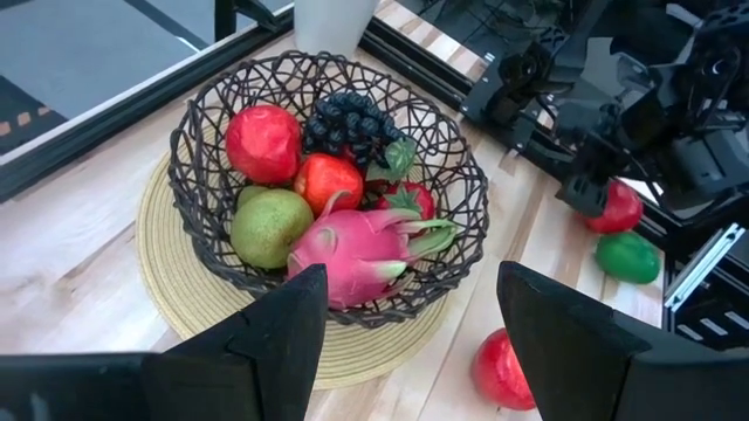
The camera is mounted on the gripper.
- Relative to the gripper, how far over to the left or right is the pink dragon fruit at (x=357, y=253) (cm)?
- 3 cm to the left
- Work out how far the pink dragon fruit at (x=357, y=253) is from the camera's viewpoint. (in cm)
- Approx. 32 cm
